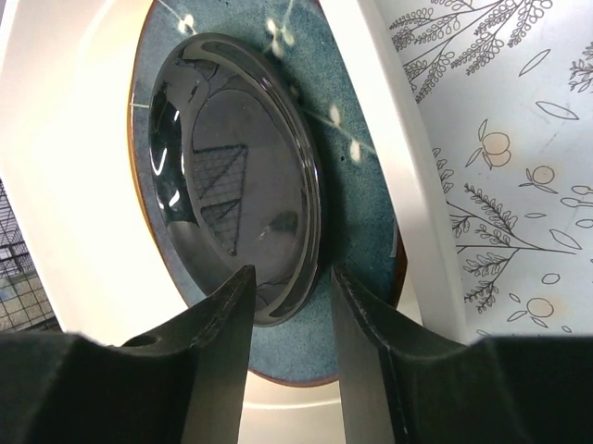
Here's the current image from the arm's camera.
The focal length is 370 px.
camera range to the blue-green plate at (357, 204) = 14 centimetres
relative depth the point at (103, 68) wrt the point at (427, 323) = 16 centimetres
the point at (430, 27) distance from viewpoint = 14 centimetres
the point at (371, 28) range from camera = 8 centimetres
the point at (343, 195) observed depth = 15 centimetres
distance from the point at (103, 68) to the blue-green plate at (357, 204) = 22 centimetres
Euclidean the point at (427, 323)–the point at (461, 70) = 10 centimetres
